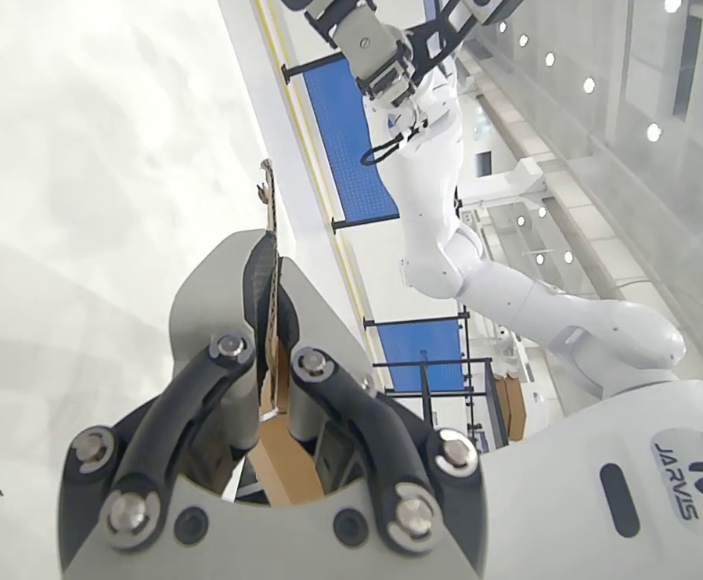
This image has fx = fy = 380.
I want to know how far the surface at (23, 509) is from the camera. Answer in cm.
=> approx. 18.5 cm
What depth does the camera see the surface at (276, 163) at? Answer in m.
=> approx. 2.447 m
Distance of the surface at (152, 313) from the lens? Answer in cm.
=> approx. 31.9 cm
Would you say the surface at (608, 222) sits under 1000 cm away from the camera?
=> yep
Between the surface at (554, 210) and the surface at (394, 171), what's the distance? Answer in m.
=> approx. 6.255 m
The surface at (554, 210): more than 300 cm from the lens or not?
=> yep
